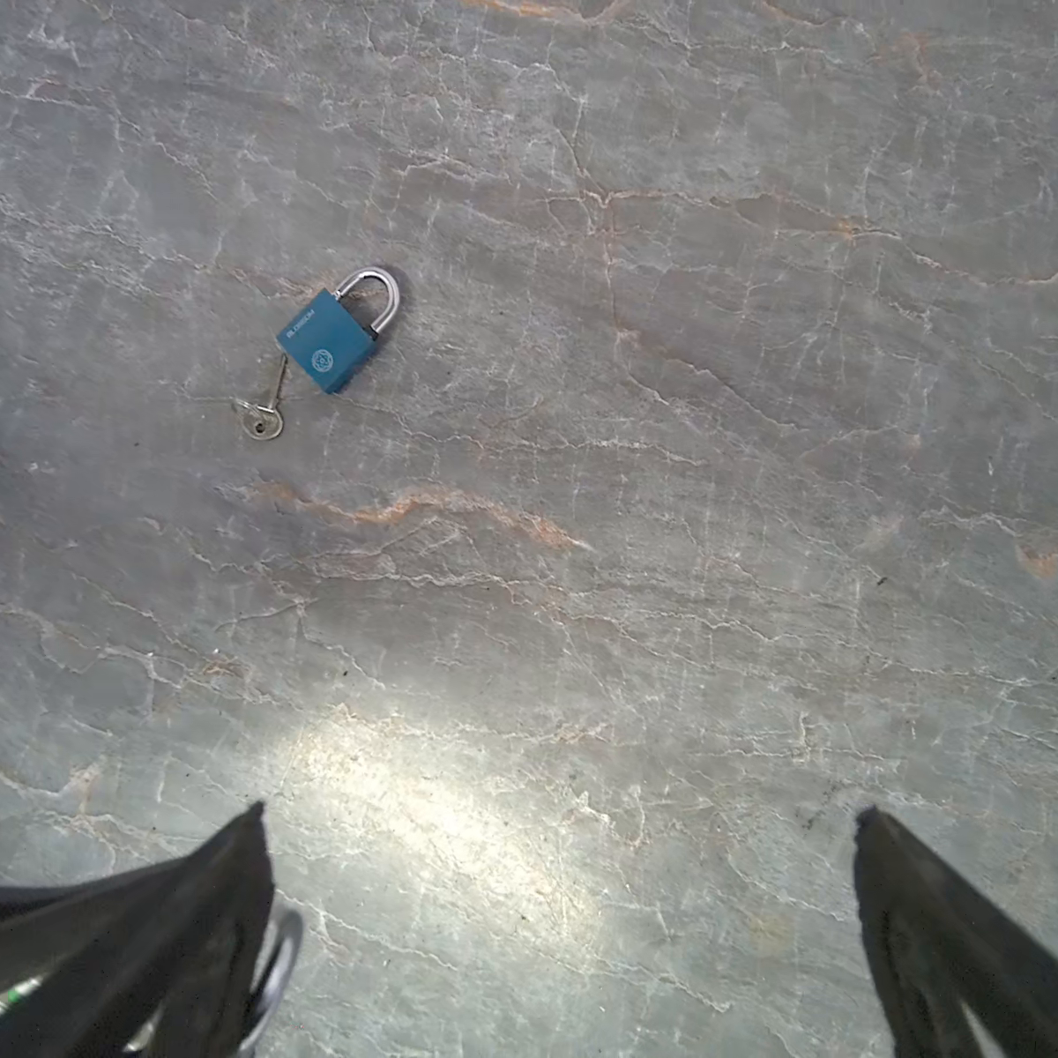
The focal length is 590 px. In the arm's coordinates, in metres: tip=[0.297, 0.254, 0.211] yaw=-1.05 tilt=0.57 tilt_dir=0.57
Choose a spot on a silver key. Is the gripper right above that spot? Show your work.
Silver key: pixel (262, 420)
Where the gripper would land: (568, 662)
Error right in the picture ≈ -0.157 m
Error up in the picture ≈ 0.114 m
Picture right, in the arm's axes = (cos(yaw), sin(yaw)) = (cos(-1.05), sin(-1.05)) = (0.498, -0.867)
Picture up, in the arm's axes = (-sin(yaw), cos(yaw)) = (0.867, 0.498)
Move = error right × picture right + error up × picture up = -0.157 × (0.498, -0.867) + 0.114 × (0.867, 0.498) = (0.021, 0.193) m
Target = tip + move = (0.297, 0.254) + (0.021, 0.193) = (0.318, 0.447) m
Length of the move = √(0.021² + 0.193²) = 0.194 m
Lined up (within 0.02 m)? 0.194 ≥ 0.02, so no
